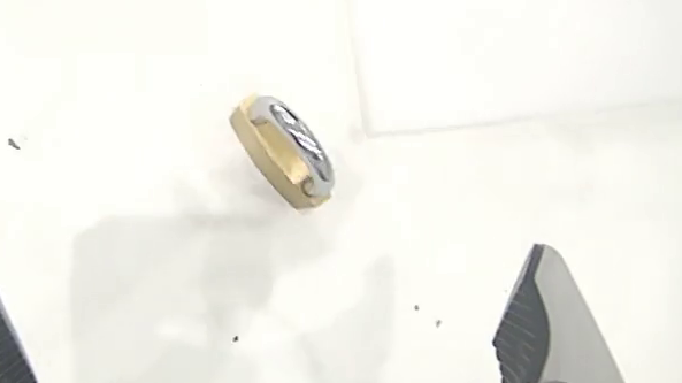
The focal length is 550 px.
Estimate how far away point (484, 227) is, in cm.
24.2
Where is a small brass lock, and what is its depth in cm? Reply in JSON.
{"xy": [284, 156], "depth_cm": 19.1}
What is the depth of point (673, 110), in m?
0.253
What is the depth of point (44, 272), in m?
0.216
